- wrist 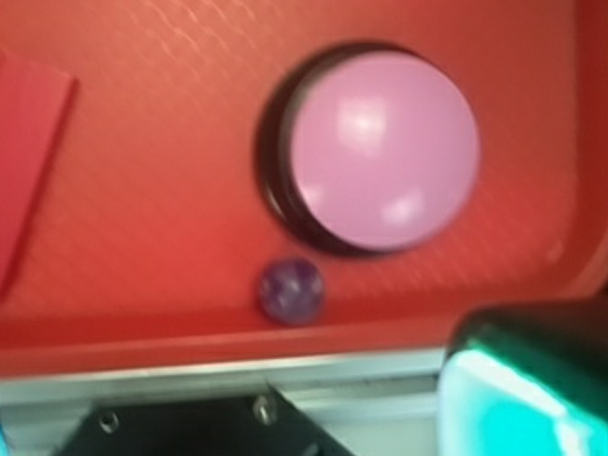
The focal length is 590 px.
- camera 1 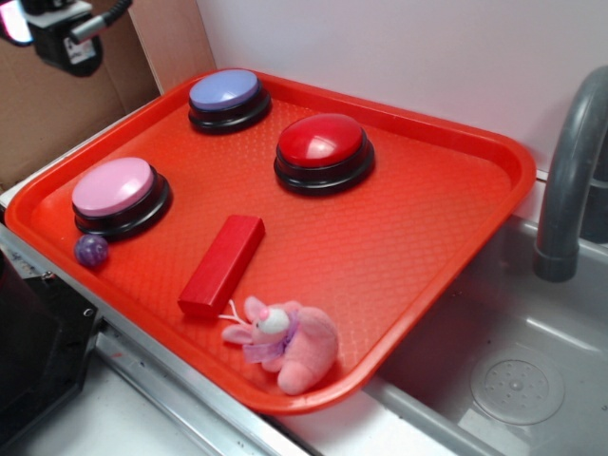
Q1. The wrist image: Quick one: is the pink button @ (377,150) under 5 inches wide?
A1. yep

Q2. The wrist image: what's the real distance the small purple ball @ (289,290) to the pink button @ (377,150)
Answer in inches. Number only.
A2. 2.4

